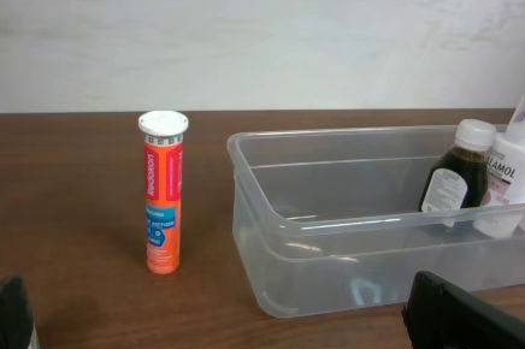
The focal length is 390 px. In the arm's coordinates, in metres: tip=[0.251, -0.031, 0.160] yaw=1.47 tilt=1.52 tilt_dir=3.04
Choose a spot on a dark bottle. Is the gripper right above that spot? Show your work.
Dark bottle: pixel (455, 185)
Spot straight below the gripper: below the image
Gap right in the image ≈ 0.231 m
Gap up in the image ≈ 0.242 m
Image right, in the arm's axes = (cos(yaw), sin(yaw)) = (cos(1.47), sin(1.47)) = (0.101, 0.995)
Image up, in the arm's axes = (-sin(yaw), cos(yaw)) = (-0.995, 0.101)
Move = gap right × image right + gap up × image up = 0.231 × (0.101, 0.995) + 0.242 × (-0.995, 0.101) = (-0.217, 0.254) m
Target = tip + move = (0.251, -0.031) + (-0.217, 0.254) = (0.034, 0.223) m
Length of the move = √((-0.217)² + 0.254²) = 0.334 m
Lined up (within 0.02 m)? 0.334 ≥ 0.02, so no
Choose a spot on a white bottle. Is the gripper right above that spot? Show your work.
White bottle: pixel (519, 163)
Spot straight below the gripper: below the image
Gap right in the image ≈ 0.285 m
Gap up in the image ≈ 0.247 m
Image right, in the arm's axes = (cos(yaw), sin(yaw)) = (cos(1.47), sin(1.47)) = (0.101, 0.995)
Image up, in the arm's axes = (-sin(yaw), cos(yaw)) = (-0.995, 0.101)
Move = gap right × image right + gap up × image up = 0.285 × (0.101, 0.995) + 0.247 × (-0.995, 0.101) = (-0.217, 0.309) m
Target = tip + move = (0.251, -0.031) + (-0.217, 0.309) = (0.034, 0.278) m
Length of the move = √((-0.217)² + 0.309²) = 0.378 m
Lined up (within 0.02 m)? 0.378 ≥ 0.02, so no
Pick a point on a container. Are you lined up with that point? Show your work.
Container: pixel (337, 240)
Spot straight below the gripper: below the image
Gap right in the image ≈ 0.084 m
Gap up in the image ≈ 0.132 m
Image right, in the arm's axes = (cos(yaw), sin(yaw)) = (cos(1.47), sin(1.47)) = (0.101, 0.995)
Image up, in the arm's axes = (-sin(yaw), cos(yaw)) = (-0.995, 0.101)
Move = gap right × image right + gap up × image up = 0.084 × (0.101, 0.995) + 0.132 × (-0.995, 0.101) = (-0.123, 0.097) m
Target = tip + move = (0.251, -0.031) + (-0.123, 0.097) = (0.128, 0.066) m
Length of the move = √((-0.123)² + 0.097²) = 0.157 m
Lined up (within 0.02 m)? 0.157 ≥ 0.02, so no
